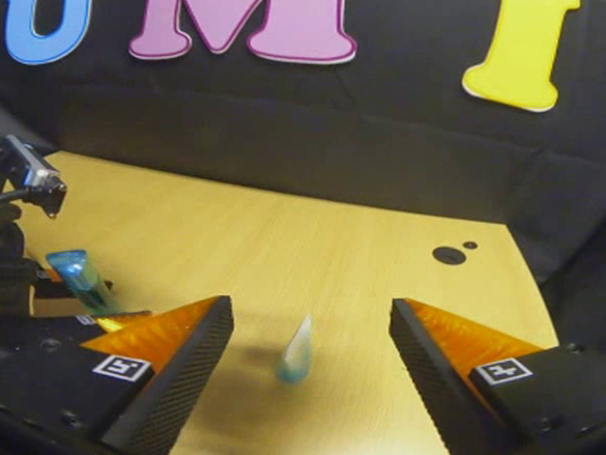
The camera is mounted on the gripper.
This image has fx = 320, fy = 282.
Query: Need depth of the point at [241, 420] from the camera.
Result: 21cm.
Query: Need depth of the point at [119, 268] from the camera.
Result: 35cm.
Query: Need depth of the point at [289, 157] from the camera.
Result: 53cm.
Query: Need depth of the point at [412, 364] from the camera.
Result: 11cm.
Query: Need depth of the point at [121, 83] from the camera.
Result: 46cm.
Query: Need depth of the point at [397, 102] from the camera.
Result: 43cm.
